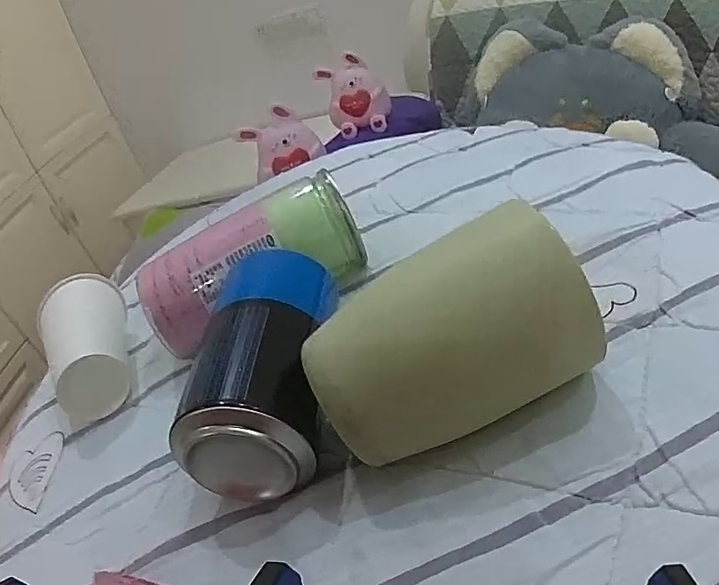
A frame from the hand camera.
> What's the 3D distance the point at <91, 525> to the point at <465, 59> (metres)? Answer in JSON.
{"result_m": 1.001}
> Give me the range from the camera to the point at <465, 59>. [metres] Answer in JSON.
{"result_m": 1.001}
> Need depth of the point at <84, 272> from the camera. [metres] Answer in JSON.
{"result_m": 1.911}
> what is distance of the point at <553, 385> to the camera
[metres] Answer in JSON.
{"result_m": 0.199}
> Range to the point at <121, 523> (metres)? Answer in JSON.
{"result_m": 0.253}
> So how far away from us is the point at <91, 525> in this picture (metres)? Answer in JSON.
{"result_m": 0.259}
